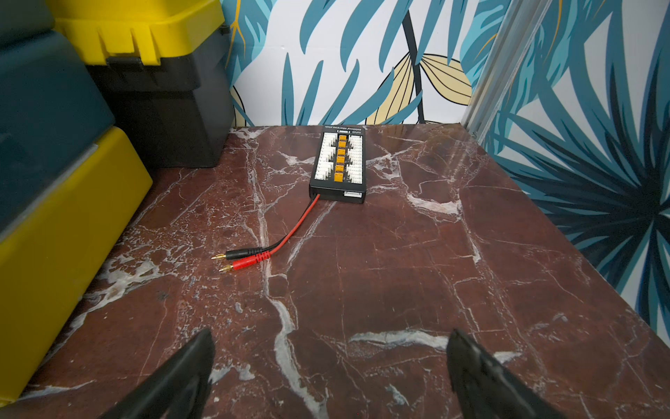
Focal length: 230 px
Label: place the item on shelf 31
Which is the far one, pixel x=428, y=72 or the black charging board at x=339, y=163? Tell me briefly.
Farther: pixel x=428, y=72
Give an estimate of the distance between pixel x=573, y=394 and the black charging board at x=339, y=163. Give it in cm. Tell me briefly.
Around 27.5 cm, point to point.
Which has the lower depth value, pixel x=302, y=170 or pixel x=573, y=394? Tell me briefly.
Should be pixel x=573, y=394.
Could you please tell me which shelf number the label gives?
Shelf 31.
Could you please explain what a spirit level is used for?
A spirit level is used to check whether a surface is perfectly horizontal or vertical.
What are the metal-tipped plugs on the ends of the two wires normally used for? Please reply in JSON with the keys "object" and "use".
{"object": "metal-tipped plugs", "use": "making an electrical connection to a power source or charger"}
please estimate depth for pixel x=592, y=403
Give it in cm. Tell me briefly.
Roughly 16.3 cm.
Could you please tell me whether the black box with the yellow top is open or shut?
The box appears to be shut, with its yellow top in place.
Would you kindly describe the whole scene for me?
A reddish-brown, marble-patterned surface holds a small device with rows of connectors and a pair of wires. Storage boxes stand on the left, and the walls behind and to the right are decorated with leafy patterns. Two dark gripper fingers are visible along the bottom edge.
